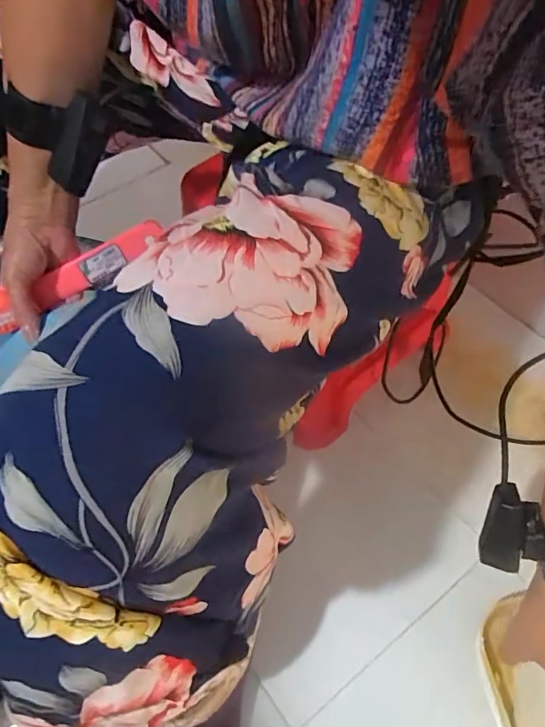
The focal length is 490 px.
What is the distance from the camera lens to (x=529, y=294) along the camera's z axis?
0.724 m

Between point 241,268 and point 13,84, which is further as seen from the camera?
point 13,84

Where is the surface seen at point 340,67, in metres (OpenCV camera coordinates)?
(0.030, -0.126, 0.224)

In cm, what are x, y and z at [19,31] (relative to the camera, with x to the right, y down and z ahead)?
(-17.8, -23.2, 37.3)

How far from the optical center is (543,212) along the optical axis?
178 millimetres

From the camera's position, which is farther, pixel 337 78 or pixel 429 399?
pixel 429 399

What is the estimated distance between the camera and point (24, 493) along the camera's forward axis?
0.136 m

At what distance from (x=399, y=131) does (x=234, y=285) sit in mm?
128

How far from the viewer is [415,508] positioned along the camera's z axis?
57.8cm

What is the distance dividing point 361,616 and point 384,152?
1.561 ft

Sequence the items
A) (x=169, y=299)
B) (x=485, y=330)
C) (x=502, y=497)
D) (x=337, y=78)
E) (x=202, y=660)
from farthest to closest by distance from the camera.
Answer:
(x=485, y=330)
(x=502, y=497)
(x=337, y=78)
(x=202, y=660)
(x=169, y=299)

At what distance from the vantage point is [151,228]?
1.691 ft

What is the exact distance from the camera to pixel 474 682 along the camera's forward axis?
0.487 metres

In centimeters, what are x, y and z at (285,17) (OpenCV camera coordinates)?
(0.6, -15.4, 23.7)

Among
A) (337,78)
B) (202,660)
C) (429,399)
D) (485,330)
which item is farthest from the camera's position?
(485,330)

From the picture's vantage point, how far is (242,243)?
0.200 meters

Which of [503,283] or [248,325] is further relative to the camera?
[503,283]

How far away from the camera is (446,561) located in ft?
1.791

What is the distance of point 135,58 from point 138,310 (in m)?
0.331

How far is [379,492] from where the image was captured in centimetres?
58.9

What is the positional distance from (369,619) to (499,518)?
0.743ft

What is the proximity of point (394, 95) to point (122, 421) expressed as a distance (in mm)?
186

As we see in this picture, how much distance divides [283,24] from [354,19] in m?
0.051
